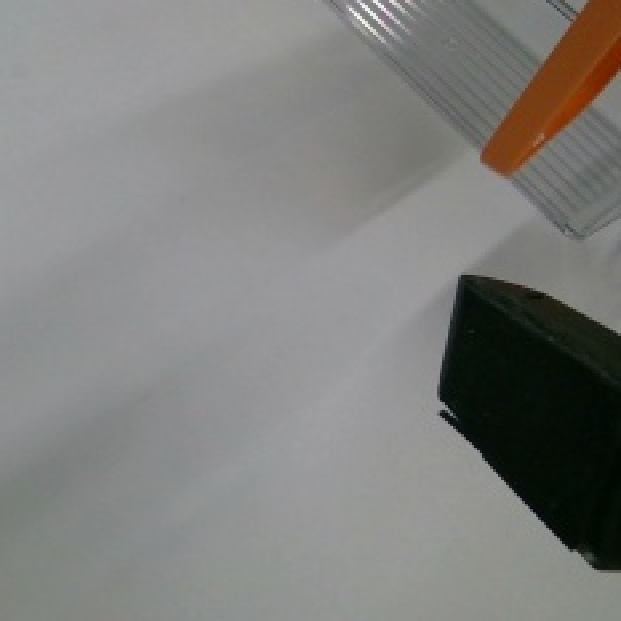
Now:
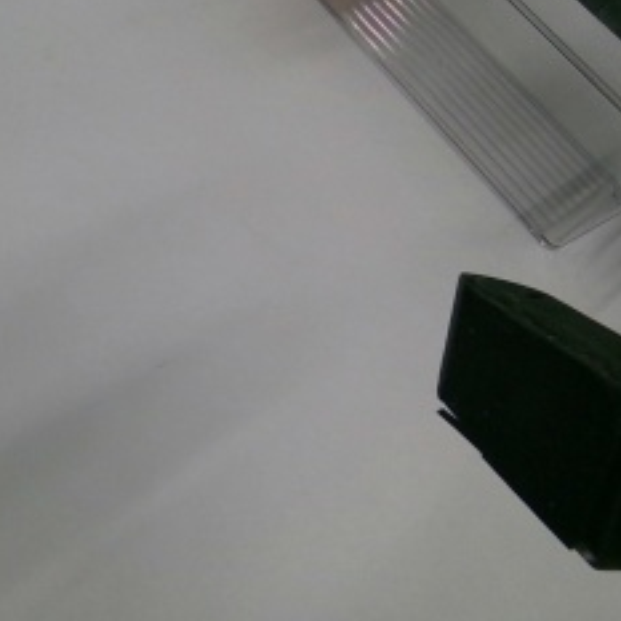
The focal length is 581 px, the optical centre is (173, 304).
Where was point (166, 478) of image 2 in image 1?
[148, 517]
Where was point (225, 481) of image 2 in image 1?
[213, 517]
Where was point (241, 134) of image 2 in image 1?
[227, 137]
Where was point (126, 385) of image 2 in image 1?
[104, 418]
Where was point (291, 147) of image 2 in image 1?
[283, 148]
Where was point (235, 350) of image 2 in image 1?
[223, 373]
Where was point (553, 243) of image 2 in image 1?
[578, 233]
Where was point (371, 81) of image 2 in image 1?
[371, 68]
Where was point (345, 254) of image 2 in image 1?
[343, 260]
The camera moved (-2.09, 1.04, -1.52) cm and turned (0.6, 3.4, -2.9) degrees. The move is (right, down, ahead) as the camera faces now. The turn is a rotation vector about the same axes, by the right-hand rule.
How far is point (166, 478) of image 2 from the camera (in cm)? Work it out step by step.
Same point in image 1: (148, 517)
Lens distortion: small
With the camera's turn undone = (148, 517) rotated by (-0.6, -3.4, 2.9) degrees = (102, 523)
Shift in x = 102 - 166 = -64 px
Pixels from centre = 102 - 173 = -71 px
Depth = (focal length * move right - pixels from centre * move ahead) / shift = (581 * (-2.09) - (-71) * (-1.52)) / (-64) = (-1214.29 - 107.92) / (-64) = -1322.21 / (-64) = 20.7 cm
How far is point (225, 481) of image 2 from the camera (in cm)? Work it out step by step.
Same point in image 1: (213, 517)
Lens distortion: small
With the camera's turn undone = (213, 517) rotated by (-0.6, -3.4, 2.9) degrees = (168, 524)
Shift in x = 168 - 225 = -57 px
Pixels from centre = 168 - 173 = -5 px
Depth = (focal length * move right - pixels from centre * move ahead) / shift = (581 * (-2.09) - (-5) * (-1.52)) / (-57) = (-1214.29 - 7.6) / (-57) = -1221.89 / (-57) = 21.4 cm
